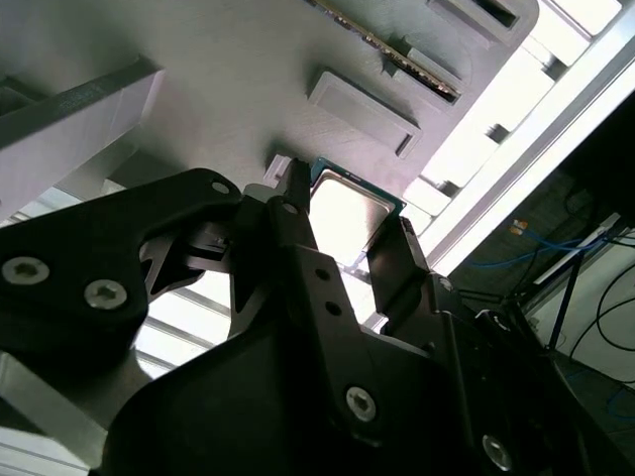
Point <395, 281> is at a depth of 5.4 inches.
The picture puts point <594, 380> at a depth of 62.7 inches.
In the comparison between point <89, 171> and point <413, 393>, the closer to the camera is point <413, 393>.
